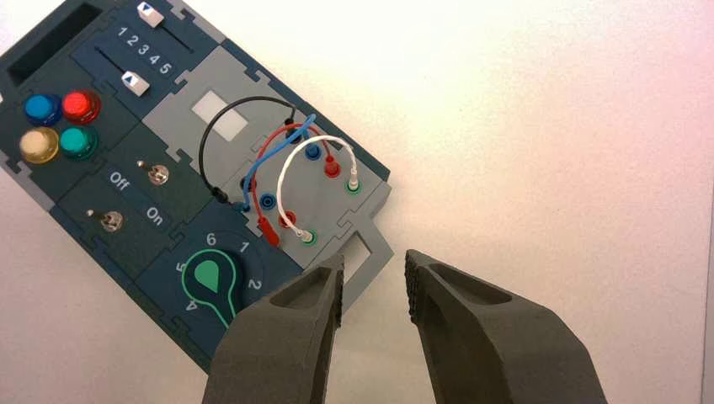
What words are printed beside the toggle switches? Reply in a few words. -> "Off" and "On"
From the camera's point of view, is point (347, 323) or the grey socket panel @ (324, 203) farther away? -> point (347, 323)
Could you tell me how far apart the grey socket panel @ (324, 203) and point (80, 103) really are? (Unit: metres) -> 0.232 meters
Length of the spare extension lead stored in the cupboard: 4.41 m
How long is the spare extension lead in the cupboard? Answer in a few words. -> 4.41 m
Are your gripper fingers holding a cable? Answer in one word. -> No
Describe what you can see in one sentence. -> A dark task board with coloured buttons, switches, sliders, a rotary knob and plugged-in cables lies on a pale surface, with two dark gripper fingers in front of it.
